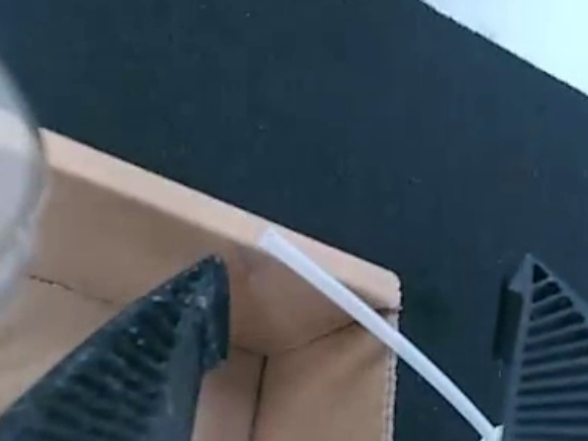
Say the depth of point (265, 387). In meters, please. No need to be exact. Approx. 0.16 meters.
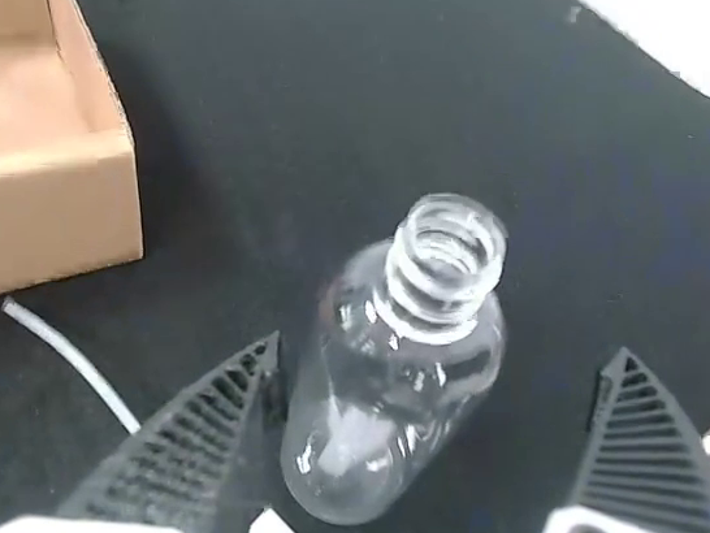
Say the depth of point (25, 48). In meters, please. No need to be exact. Approx. 0.25 meters.
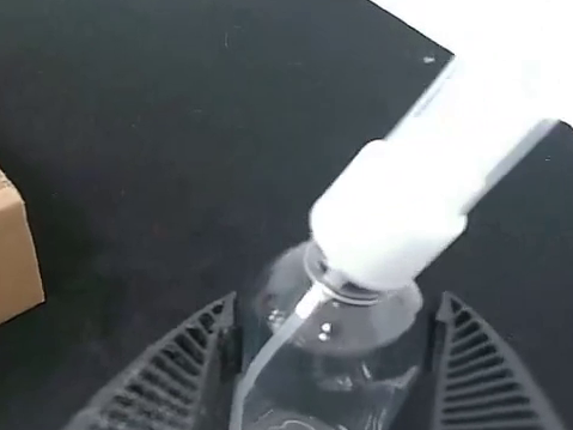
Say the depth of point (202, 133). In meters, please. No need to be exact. Approx. 0.28 meters.
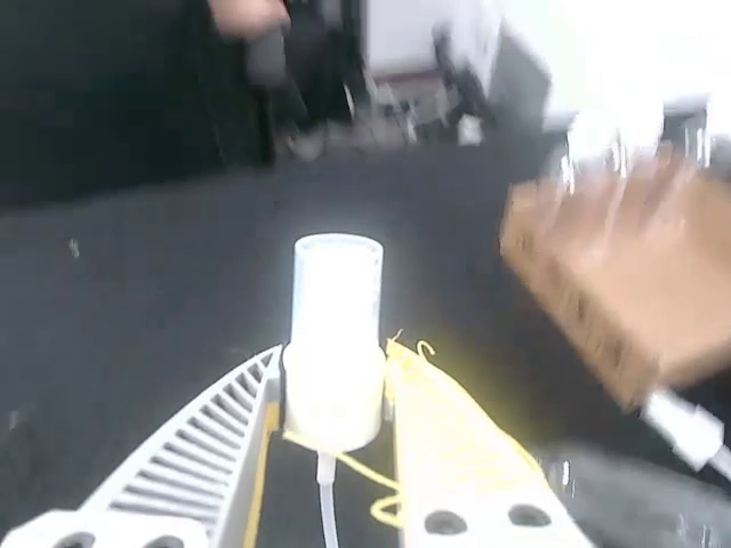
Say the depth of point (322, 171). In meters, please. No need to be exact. Approx. 0.53 meters.
